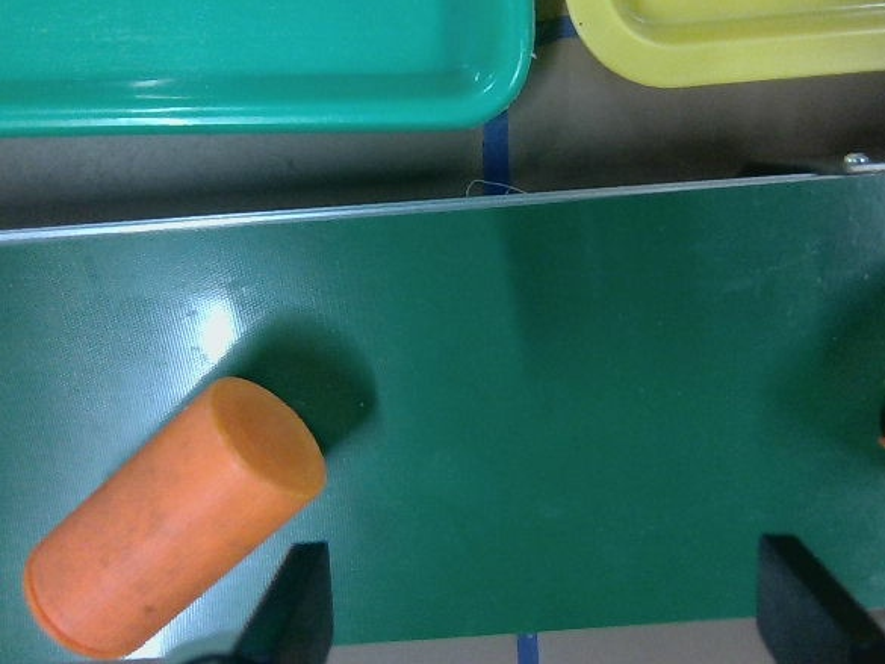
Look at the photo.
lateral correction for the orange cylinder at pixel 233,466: left by 0.08m
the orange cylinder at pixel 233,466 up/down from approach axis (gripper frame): up by 0.01m
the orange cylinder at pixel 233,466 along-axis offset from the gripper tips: 0.03m
